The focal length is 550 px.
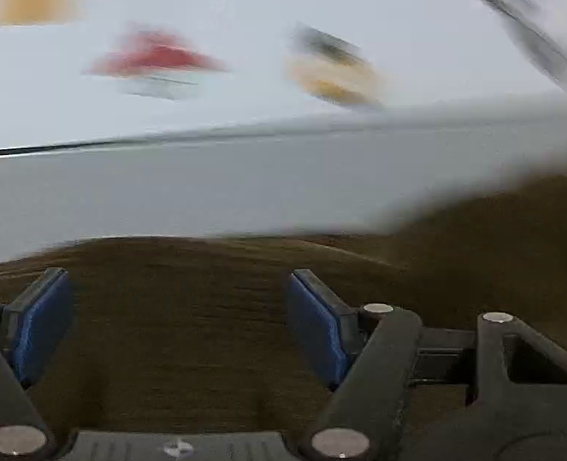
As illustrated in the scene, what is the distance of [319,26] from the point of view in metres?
0.435

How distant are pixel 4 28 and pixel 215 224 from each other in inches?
9.29

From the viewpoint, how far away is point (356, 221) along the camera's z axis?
0.353 meters

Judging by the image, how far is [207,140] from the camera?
358 mm

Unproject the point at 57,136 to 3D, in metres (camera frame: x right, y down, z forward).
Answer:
(-0.148, -0.060, 0.336)

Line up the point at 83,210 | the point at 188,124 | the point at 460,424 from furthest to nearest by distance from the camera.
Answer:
the point at 188,124
the point at 83,210
the point at 460,424

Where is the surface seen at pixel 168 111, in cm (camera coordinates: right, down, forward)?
(-7.8, -8.1, 36.4)

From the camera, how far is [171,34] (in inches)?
15.70

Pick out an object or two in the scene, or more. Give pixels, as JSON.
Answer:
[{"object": "pants", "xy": [198, 319]}]

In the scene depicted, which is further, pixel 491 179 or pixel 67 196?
pixel 491 179

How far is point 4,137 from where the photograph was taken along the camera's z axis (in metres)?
0.327

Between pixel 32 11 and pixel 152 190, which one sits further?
pixel 32 11

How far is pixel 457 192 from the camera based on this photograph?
1.256 feet

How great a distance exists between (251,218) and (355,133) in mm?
105

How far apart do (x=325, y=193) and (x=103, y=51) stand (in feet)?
0.639

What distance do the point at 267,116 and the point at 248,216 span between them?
0.082m

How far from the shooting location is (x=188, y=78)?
381 millimetres

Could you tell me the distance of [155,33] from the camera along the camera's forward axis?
1.303 feet
